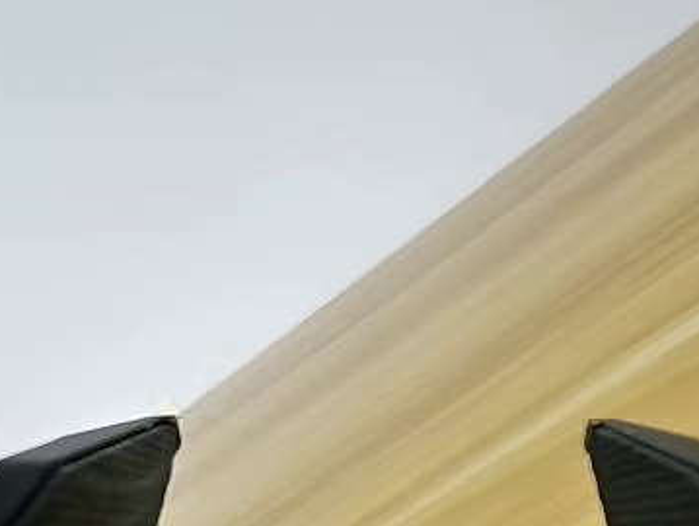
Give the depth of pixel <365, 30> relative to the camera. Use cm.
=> Roughly 52.1 centimeters
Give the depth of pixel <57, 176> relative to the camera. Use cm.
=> Roughly 53.6 centimeters
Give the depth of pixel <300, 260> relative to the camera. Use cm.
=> Roughly 56.1 centimeters
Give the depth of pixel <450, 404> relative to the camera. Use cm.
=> Roughly 31.7 centimeters
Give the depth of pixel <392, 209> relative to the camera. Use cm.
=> Roughly 55.5 centimeters
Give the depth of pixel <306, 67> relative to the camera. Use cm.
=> Roughly 52.4 centimeters
